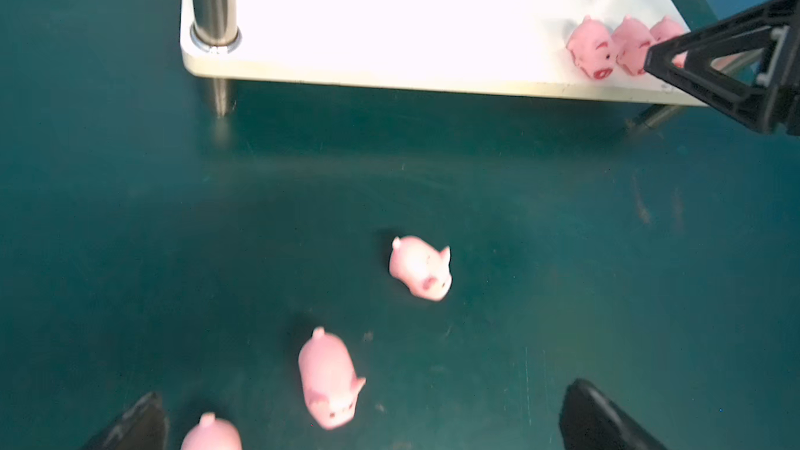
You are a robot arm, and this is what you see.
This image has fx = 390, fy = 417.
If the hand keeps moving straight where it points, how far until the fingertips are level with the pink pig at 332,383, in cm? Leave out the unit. 8.6
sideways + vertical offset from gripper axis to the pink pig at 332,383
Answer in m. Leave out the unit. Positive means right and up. -0.014, -0.106
